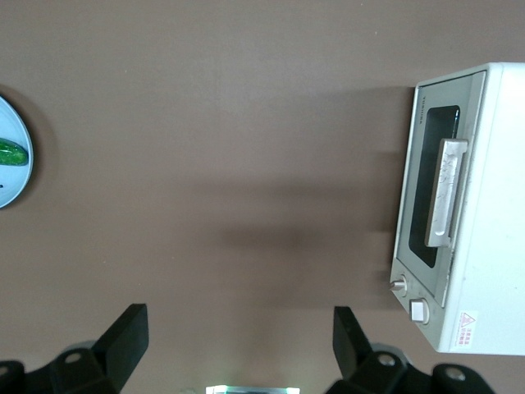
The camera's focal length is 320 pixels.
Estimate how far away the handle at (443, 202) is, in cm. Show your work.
Physical size ≈ 13.4 cm
Endpoints: (436, 246), (454, 138)
Apparent size = √((454 - 436)² + (246 - 138)²) = 109 px
Distance from the camera = focal length · physical size / apparent size = 320 · 13.4 / 109 = 39.3 cm
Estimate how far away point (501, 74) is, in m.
0.333
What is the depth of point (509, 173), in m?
0.356
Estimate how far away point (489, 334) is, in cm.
40.9
